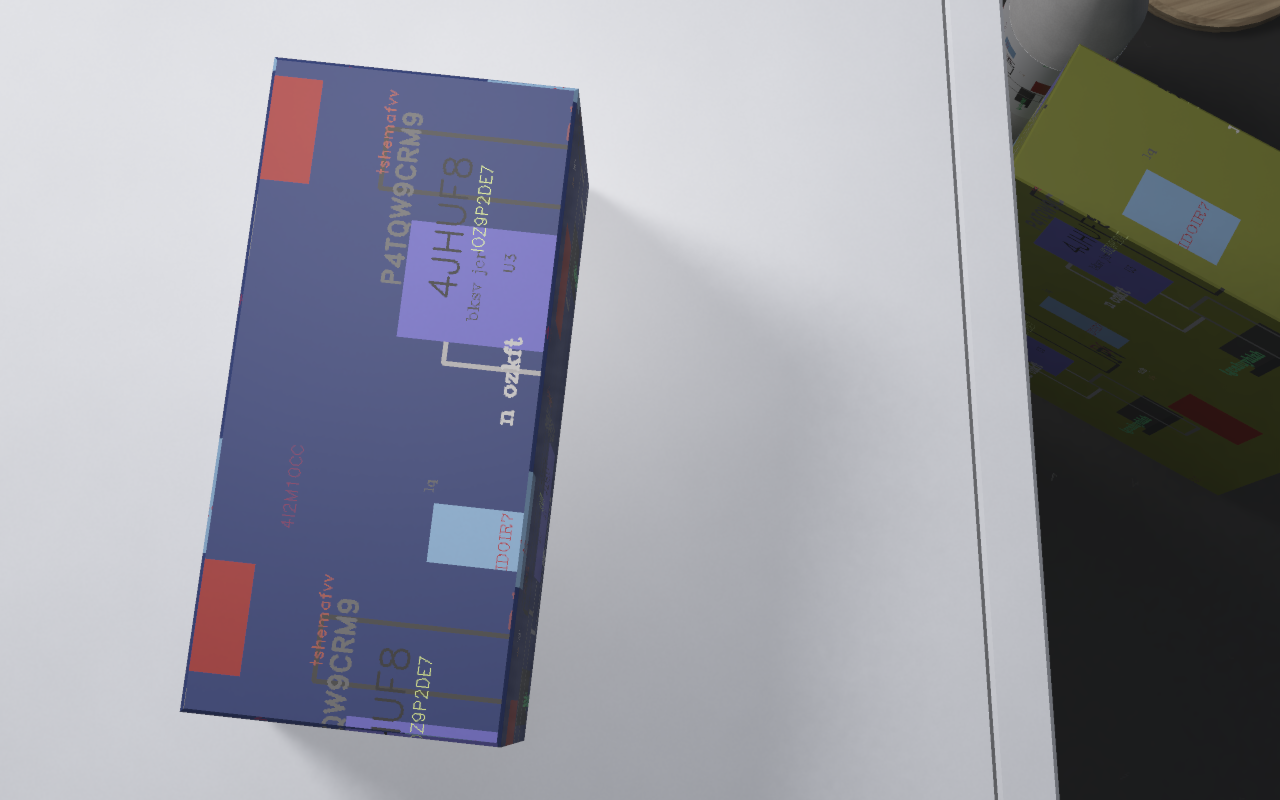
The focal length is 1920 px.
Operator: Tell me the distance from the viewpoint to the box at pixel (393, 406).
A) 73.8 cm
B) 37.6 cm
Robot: B) 37.6 cm
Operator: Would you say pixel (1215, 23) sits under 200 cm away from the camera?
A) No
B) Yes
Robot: B) Yes
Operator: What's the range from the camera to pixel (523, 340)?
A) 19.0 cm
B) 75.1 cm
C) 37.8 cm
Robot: C) 37.8 cm
